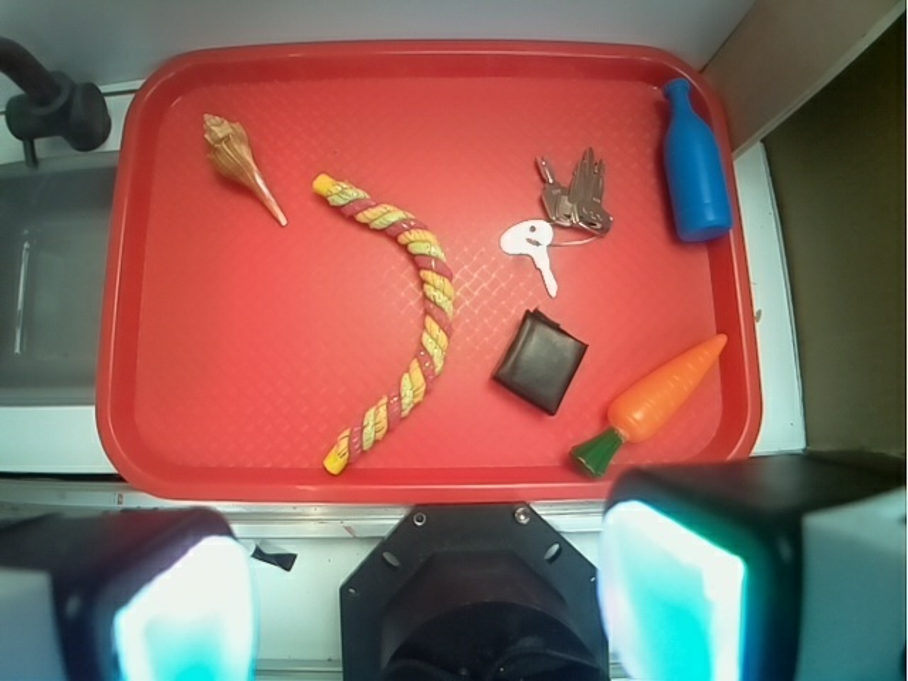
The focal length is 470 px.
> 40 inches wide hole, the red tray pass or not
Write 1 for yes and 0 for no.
1
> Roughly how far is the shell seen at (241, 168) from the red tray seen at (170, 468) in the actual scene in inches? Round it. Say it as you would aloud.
eight inches
